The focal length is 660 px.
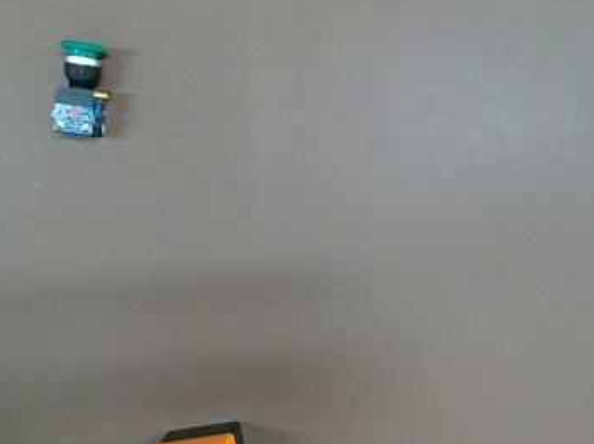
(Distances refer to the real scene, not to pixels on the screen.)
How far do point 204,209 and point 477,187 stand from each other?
245 millimetres

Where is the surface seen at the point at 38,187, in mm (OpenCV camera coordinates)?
(-233, -30, 618)

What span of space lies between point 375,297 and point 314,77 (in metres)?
0.203

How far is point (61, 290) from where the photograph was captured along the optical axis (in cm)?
62.2

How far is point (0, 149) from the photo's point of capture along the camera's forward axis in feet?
2.029

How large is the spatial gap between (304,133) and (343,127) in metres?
0.035

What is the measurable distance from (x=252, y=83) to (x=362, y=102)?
0.321 ft

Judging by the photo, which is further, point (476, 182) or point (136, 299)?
point (136, 299)

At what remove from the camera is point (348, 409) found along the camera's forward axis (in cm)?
60.2

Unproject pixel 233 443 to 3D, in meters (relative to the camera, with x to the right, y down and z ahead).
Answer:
(-0.057, 0.198, 0.579)

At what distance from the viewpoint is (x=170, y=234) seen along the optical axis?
1.996 feet

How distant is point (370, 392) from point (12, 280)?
1.141 feet

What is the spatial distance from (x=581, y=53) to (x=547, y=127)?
69 mm

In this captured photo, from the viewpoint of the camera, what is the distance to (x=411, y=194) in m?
0.583

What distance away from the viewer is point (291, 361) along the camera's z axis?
0.605 metres

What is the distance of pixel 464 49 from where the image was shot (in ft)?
1.870

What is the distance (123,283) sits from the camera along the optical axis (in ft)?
2.021

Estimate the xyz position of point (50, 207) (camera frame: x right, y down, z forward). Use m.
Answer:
(-0.223, -0.012, 0.618)

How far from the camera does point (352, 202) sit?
0.589 m
